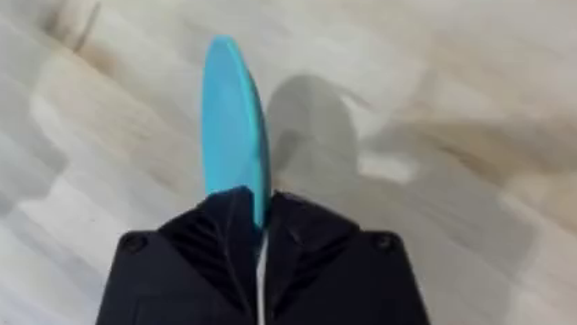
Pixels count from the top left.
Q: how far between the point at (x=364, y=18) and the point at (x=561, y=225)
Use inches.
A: about 7.6 inches
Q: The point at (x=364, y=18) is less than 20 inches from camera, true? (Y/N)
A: Y
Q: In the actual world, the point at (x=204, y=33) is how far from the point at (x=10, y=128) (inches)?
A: about 7.4 inches
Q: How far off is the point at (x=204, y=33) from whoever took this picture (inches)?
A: about 15.1 inches
